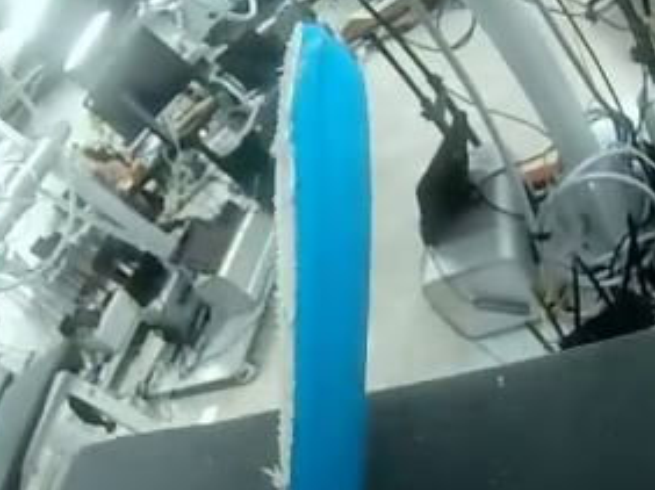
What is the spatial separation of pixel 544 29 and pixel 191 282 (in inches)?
77.35

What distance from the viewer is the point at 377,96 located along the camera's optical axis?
2947 mm

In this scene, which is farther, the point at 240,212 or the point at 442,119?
the point at 240,212

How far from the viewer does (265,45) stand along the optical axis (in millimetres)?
3990

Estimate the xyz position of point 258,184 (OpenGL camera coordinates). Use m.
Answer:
(-0.299, 0.274, -2.162)

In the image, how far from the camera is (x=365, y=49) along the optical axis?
3.845 metres

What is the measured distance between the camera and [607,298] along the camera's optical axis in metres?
0.871

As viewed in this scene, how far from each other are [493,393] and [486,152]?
3.389 feet

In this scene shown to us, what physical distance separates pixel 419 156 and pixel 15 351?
4223 mm

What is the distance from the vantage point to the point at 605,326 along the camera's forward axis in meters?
0.836

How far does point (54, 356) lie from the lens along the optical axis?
115.2cm

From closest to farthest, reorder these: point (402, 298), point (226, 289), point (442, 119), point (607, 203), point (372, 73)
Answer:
point (607, 203) < point (442, 119) < point (402, 298) < point (226, 289) < point (372, 73)

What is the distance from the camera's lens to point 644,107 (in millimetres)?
879

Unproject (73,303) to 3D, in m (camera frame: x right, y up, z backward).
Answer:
(-1.973, -0.362, -3.449)

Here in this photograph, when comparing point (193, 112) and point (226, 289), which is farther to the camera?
point (193, 112)

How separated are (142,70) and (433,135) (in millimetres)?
1283

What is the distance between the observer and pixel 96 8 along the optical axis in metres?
4.469

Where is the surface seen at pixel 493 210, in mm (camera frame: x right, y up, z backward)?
(339, 82, -977)

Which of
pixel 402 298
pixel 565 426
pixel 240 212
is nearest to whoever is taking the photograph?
pixel 565 426

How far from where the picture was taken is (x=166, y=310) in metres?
2.165

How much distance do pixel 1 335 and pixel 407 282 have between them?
170.50 inches

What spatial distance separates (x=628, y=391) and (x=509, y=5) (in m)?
0.739

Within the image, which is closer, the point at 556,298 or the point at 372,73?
the point at 556,298
